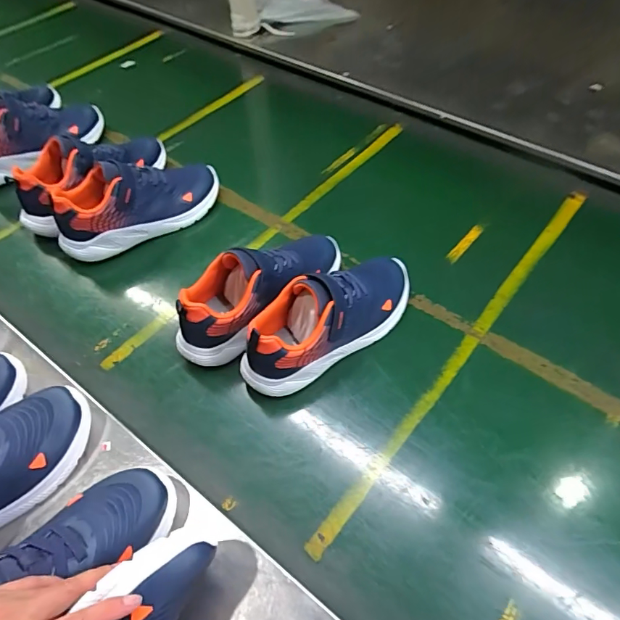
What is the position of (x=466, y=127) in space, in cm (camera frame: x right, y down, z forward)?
(27.7, -31.6, 79.9)

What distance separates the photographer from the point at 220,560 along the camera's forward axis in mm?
386

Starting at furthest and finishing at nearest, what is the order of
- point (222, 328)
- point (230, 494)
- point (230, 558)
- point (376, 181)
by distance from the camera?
point (376, 181), point (222, 328), point (230, 494), point (230, 558)

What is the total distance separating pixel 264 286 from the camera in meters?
0.52

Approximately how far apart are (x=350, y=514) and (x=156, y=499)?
19.6 centimetres

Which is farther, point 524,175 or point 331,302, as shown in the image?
point 524,175

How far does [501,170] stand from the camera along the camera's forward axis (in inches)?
29.72

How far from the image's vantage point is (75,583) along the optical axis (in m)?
0.29

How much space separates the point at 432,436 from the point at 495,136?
1.808 feet

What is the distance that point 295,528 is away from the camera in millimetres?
426

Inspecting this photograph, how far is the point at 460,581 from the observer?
0.39m

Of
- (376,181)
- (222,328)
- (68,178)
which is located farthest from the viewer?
(376,181)

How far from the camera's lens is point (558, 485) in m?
0.44

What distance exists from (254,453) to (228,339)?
142 mm

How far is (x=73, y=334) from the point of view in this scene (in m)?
0.59

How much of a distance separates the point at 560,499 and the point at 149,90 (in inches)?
43.26

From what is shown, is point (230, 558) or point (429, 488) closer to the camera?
point (230, 558)

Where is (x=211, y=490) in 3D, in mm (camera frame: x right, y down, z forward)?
(-107, 197, 448)

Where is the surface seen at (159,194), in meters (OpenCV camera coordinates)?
(-0.225, -0.169, 0.671)

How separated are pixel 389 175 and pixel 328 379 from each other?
0.44 m

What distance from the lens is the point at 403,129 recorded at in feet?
2.78

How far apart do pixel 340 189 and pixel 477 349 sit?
0.38m

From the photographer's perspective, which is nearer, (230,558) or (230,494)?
(230,558)
